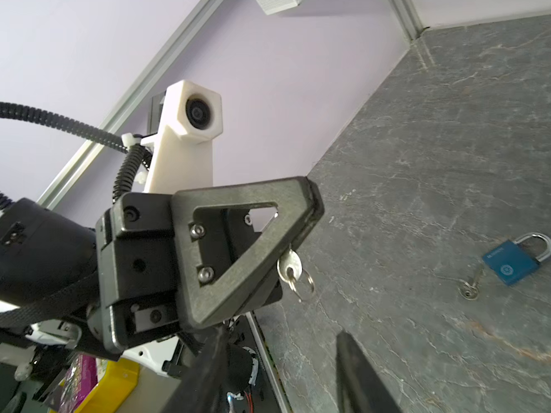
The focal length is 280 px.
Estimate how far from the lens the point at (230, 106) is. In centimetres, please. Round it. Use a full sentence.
The point at (230, 106) appears at a camera distance of 62 centimetres.
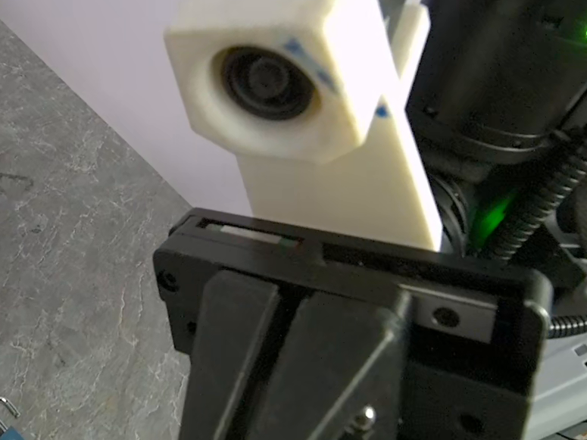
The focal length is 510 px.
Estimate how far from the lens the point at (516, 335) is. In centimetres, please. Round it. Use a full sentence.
The point at (516, 335) appears at a camera distance of 14 centimetres.
